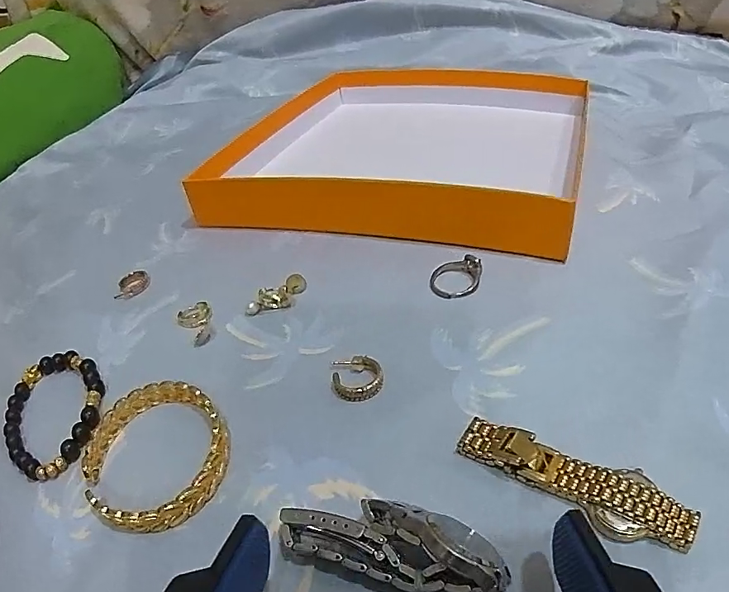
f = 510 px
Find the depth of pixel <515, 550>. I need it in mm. 120 mm, roughly.
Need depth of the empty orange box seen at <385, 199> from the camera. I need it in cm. Close to 23.3 cm.
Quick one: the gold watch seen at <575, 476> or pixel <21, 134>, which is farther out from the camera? That would be pixel <21, 134>.
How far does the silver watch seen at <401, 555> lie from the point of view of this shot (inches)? It's 4.6 in away.
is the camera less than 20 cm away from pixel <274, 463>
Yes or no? Yes.
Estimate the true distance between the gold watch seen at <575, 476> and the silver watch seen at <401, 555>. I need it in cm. Roughly 5.5 cm.
